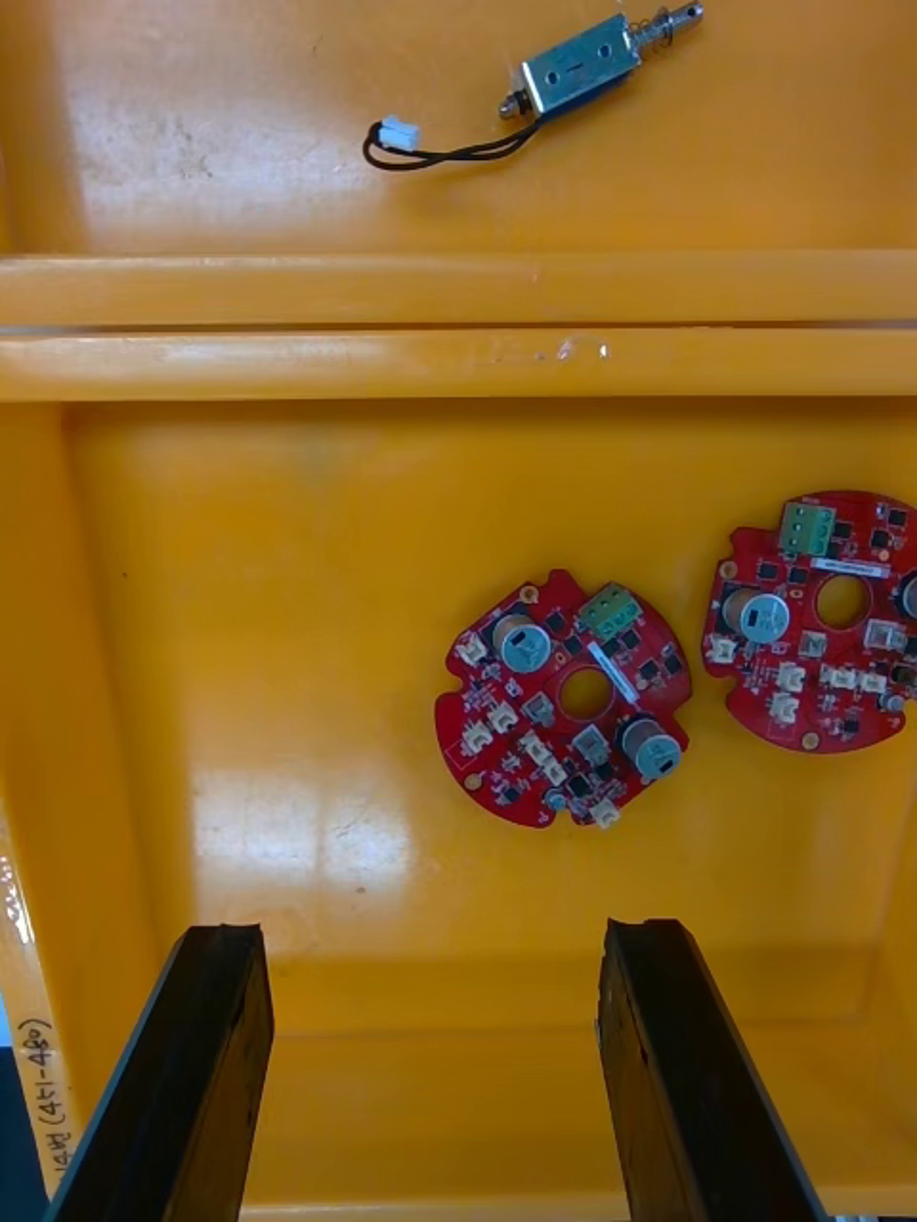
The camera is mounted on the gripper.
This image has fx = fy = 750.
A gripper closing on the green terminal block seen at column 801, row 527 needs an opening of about 1.6 cm.
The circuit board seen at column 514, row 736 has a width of 9.2 cm.
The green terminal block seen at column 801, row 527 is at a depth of 24.7 cm.
